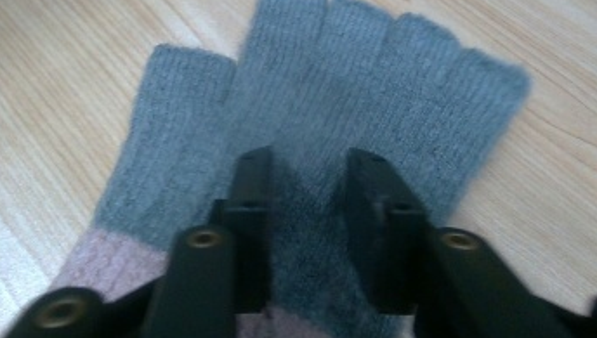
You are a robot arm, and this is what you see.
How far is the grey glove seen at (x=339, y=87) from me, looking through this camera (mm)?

Somewhere near 106 mm.

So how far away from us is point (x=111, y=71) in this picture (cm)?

Approximately 12.5 cm.

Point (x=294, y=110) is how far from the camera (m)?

Looks like 0.102 m.

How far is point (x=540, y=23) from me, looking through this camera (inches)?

About 5.9 in.

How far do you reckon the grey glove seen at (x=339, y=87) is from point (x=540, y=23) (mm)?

It's about 100 mm.

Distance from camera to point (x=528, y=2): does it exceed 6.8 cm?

Yes.

